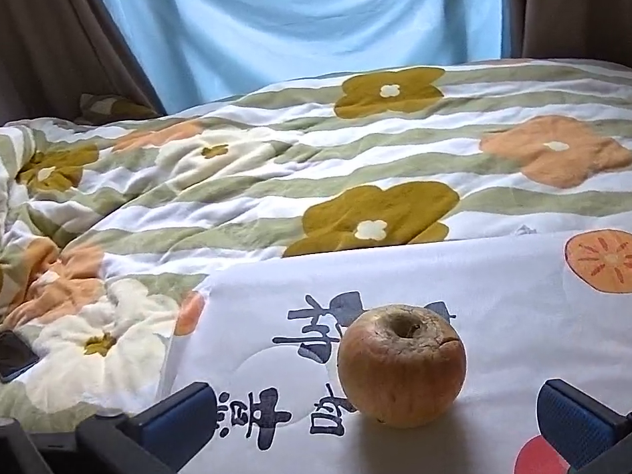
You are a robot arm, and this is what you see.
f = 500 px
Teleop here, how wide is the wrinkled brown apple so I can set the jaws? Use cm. Approx. 7.1 cm
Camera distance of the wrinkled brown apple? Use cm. Approx. 26.0 cm
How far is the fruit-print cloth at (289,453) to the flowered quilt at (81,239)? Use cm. Approx. 83.0 cm
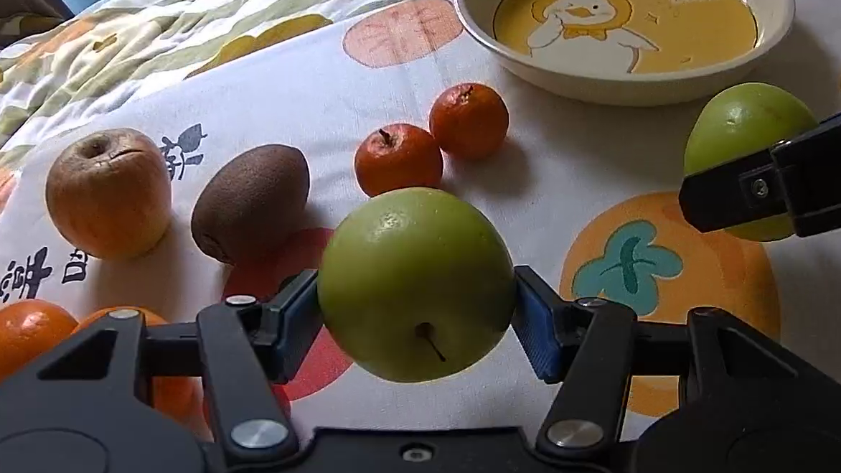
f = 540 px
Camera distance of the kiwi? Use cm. Approx. 22.7 cm
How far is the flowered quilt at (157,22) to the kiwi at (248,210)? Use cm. Approx. 93.6 cm
